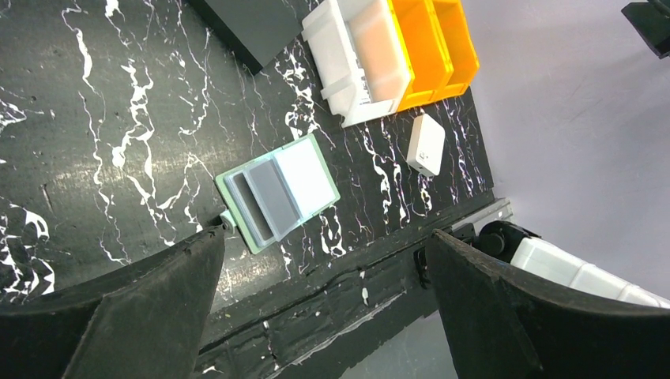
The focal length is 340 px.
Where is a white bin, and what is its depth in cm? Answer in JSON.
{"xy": [345, 47], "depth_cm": 45.1}
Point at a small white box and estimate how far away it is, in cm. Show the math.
Pixel: (427, 141)
Opposite edges: (422, 173), (430, 116)
Size in pixels = sqrt((430 - 422)**2 + (173 - 116)**2) = 58 px
True size ~ 11.2 cm
Distance from the camera = focal length * true size / size in pixels = 340 * 11.2 / 58 = 65.7 cm
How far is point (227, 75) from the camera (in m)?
0.423
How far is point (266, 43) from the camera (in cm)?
43.5
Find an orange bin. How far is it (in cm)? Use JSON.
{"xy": [431, 27], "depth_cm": 59.0}
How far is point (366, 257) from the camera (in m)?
0.531
